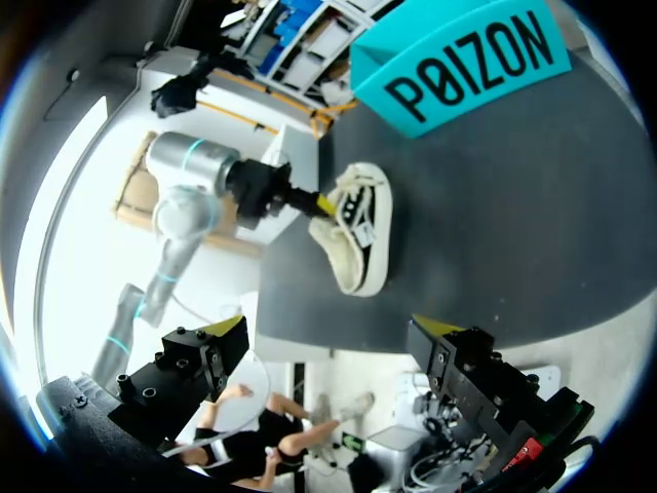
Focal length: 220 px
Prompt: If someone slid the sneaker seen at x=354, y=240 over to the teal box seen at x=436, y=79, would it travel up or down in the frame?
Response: up

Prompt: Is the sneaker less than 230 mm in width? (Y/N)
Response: Y

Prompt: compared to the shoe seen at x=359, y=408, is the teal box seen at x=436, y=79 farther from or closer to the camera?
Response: closer

